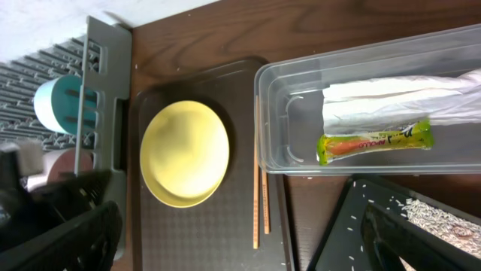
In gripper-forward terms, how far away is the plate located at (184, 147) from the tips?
32.4 cm
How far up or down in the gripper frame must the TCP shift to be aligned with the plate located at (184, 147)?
Down 13.7 cm
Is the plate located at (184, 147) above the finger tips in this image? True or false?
True
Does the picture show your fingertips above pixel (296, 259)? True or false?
True
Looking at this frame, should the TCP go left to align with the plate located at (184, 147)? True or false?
True
